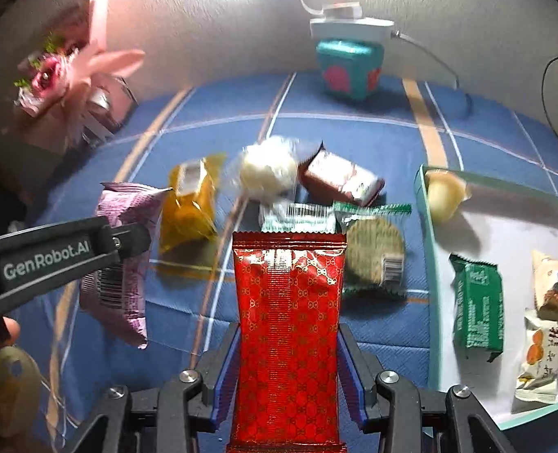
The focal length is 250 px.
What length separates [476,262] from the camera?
0.153m

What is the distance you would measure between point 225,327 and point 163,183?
8.11 inches

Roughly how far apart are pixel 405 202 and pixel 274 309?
176mm

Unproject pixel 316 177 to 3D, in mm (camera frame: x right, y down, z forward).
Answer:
(33, -44, 222)

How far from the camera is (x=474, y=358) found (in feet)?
0.438

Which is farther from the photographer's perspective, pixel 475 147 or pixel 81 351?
pixel 475 147

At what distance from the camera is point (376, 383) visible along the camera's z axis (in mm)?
66

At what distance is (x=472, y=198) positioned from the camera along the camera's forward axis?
0.206 m

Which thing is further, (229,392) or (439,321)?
(439,321)

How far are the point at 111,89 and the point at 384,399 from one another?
23.64 inches

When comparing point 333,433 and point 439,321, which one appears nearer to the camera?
point 333,433

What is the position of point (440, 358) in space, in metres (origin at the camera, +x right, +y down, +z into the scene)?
(0.107, 0.082, 0.122)

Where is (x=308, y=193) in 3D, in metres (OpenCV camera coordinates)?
(0.028, -0.032, 0.242)

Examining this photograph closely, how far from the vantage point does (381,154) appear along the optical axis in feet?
0.841

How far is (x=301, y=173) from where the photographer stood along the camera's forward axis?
225mm

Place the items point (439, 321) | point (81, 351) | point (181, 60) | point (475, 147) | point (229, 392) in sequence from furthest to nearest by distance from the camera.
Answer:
point (181, 60), point (475, 147), point (81, 351), point (439, 321), point (229, 392)

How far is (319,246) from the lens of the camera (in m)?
0.125

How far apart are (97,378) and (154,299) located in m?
0.118

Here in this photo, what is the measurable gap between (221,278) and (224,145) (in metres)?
0.181

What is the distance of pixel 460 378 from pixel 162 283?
0.278 m

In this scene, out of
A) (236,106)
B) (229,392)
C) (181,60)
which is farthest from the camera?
(181,60)

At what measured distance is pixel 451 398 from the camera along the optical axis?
52mm

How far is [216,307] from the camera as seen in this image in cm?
19.8
